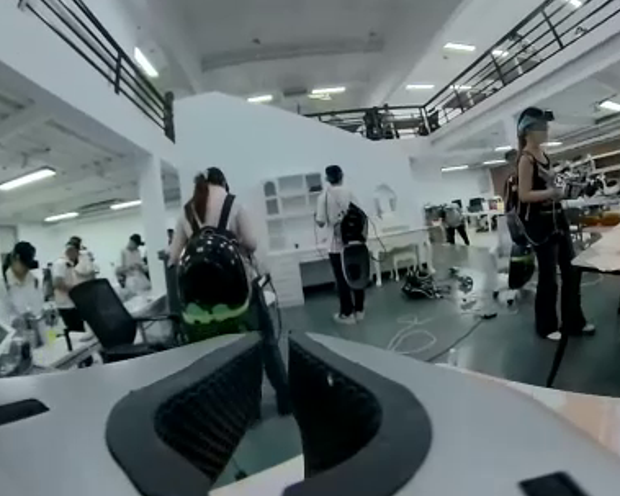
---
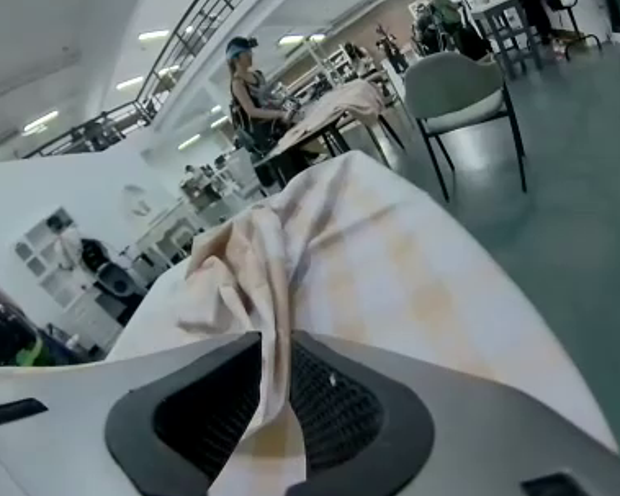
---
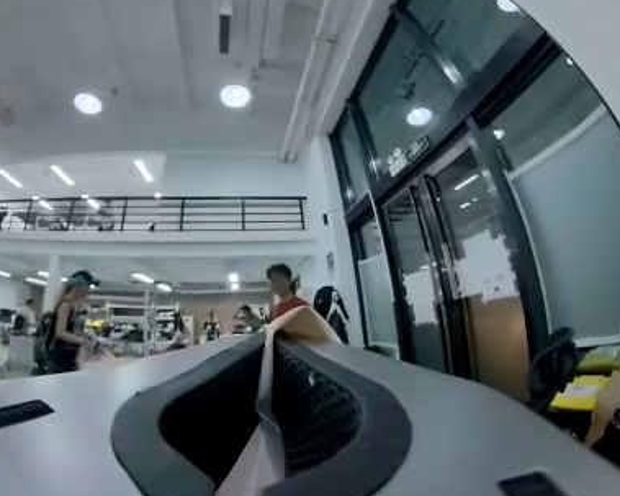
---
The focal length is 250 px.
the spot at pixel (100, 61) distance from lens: 2.94 m
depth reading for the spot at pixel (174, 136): 4.67 m
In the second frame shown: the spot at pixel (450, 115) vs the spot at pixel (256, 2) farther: the spot at pixel (256, 2)
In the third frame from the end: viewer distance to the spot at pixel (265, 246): 3.69 m
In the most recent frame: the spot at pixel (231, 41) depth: 3.00 m
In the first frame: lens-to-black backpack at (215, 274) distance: 0.96 m
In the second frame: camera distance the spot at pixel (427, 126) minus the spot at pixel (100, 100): -4.01 m
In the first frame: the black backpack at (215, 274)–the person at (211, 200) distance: 0.42 m
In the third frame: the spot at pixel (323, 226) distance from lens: 4.49 m
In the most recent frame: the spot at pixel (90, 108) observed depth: 3.03 m
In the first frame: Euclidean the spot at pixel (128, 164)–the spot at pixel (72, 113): 1.84 m
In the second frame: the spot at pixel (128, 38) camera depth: 3.59 m
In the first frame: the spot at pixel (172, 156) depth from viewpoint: 3.37 m
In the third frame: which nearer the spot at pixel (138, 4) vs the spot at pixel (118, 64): the spot at pixel (138, 4)
